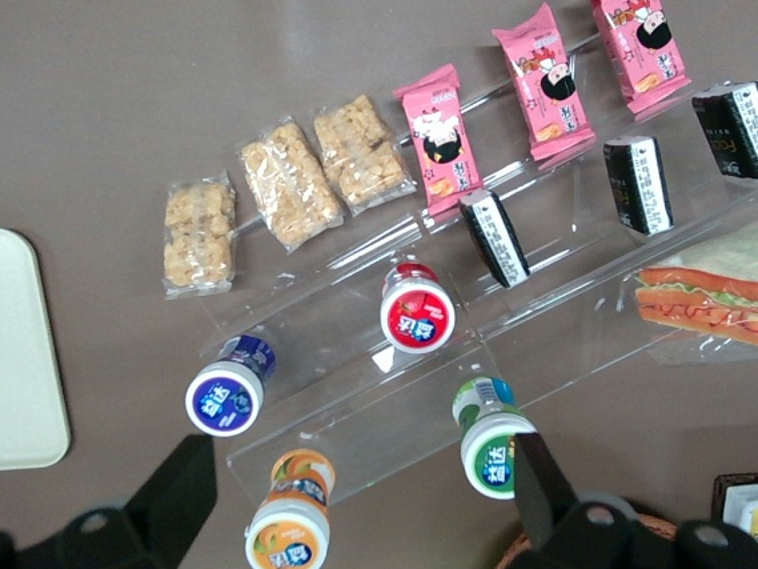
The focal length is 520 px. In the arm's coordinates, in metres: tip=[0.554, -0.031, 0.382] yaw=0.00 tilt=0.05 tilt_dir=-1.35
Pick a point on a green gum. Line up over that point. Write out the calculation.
Green gum: pixel (490, 441)
Where the gripper would land: (389, 246)
Gap right in the image: about 0.067 m
Gap up in the image: about -0.095 m
Image right, in the arm's axes = (cos(yaw), sin(yaw)) = (cos(0.00), sin(0.00)) = (1.000, 0.000)
Image up, in the arm's axes = (-sin(yaw), cos(yaw)) = (0.000, 1.000)
Move = gap right * image right + gap up * image up = 0.067 * (1.000, 0.000) + (-0.095) * (0.000, 1.000) = (0.067, -0.095) m
Target = tip + move = (0.554, -0.031) + (0.067, -0.095) = (0.621, -0.126) m
Length of the move = sqrt(0.067^2 + (-0.095)^2) = 0.116 m
Already lined up (within 0.02 m)? 0.116 >= 0.02, so no
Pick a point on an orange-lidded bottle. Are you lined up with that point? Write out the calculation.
Orange-lidded bottle: pixel (289, 521)
Where the gripper would land: (389, 246)
Gap right in the image: about -0.066 m
Gap up in the image: about -0.148 m
Image right, in the arm's axes = (cos(yaw), sin(yaw)) = (cos(0.00), sin(0.00)) = (1.000, 0.000)
Image up, in the arm's axes = (-sin(yaw), cos(yaw)) = (0.000, 1.000)
Move = gap right * image right + gap up * image up = -0.066 * (1.000, 0.000) + (-0.148) * (0.000, 1.000) = (-0.066, -0.148) m
Target = tip + move = (0.554, -0.031) + (-0.066, -0.148) = (0.488, -0.179) m
Length of the move = sqrt((-0.066)^2 + (-0.148)^2) = 0.162 m
Lined up (within 0.02 m)? 0.162 >= 0.02, so no
